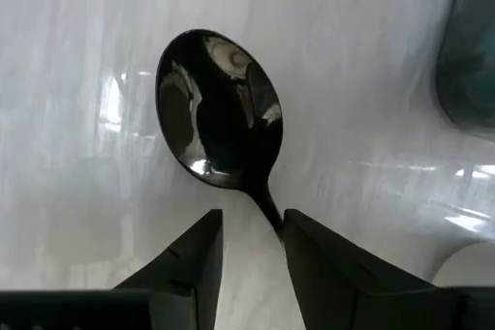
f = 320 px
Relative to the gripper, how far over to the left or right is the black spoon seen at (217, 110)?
1.6 centimeters left

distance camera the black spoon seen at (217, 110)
11.2 centimeters

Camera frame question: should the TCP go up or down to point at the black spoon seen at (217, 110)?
up

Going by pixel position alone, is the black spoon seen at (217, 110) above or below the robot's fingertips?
above

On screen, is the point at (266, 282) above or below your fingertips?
below

